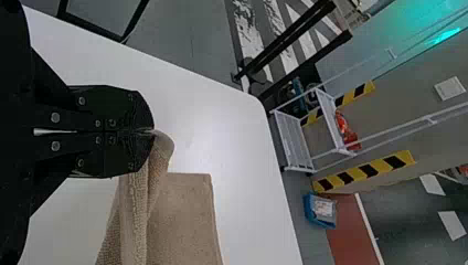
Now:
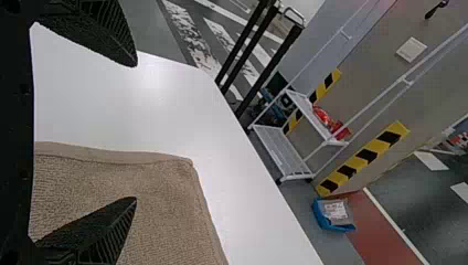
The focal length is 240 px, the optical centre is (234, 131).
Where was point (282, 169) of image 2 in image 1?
[288, 159]
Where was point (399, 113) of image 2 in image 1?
[412, 143]
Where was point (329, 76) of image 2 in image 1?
[361, 86]
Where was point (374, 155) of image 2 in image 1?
[375, 172]
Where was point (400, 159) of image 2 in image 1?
[398, 180]
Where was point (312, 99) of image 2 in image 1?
[337, 103]
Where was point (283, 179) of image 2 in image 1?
[287, 168]
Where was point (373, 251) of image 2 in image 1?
[343, 248]
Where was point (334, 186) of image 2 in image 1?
[330, 186]
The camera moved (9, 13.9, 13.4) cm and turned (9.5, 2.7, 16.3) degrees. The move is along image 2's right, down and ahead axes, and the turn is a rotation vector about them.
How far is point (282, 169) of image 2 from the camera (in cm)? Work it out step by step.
Same point in image 1: (288, 159)
Lens distortion: small
Without the rotation = (288, 159) rotated by (-9.5, -2.7, -16.3) degrees = (289, 184)
Parallax in y = 184 - 169 = 15 px
Pixels from centre = 184 - 131 = 53 px
Depth = (focal length × move down - pixels from centre × move ahead) / parallax = (240 × 13.9 - 53 × 13.4) / 15 = (3336 - 710.2) / 15 = 2625.8 / 15 = 175.1 cm
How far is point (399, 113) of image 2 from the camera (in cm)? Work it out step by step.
Same point in image 1: (412, 143)
Lens distortion: small
Without the rotation = (412, 143) rotated by (-9.5, -2.7, -16.3) degrees = (398, 134)
Parallax in y = 134 - 113 = 21 px
Pixels from centre = 134 - 131 = 3 px
Depth = (focal length × move down - pixels from centre × move ahead) / parallax = (240 × 13.9 - 3 × 13.4) / 21 = (3336 - 40.2) / 21 = 3295.8 / 21 = 156.9 cm
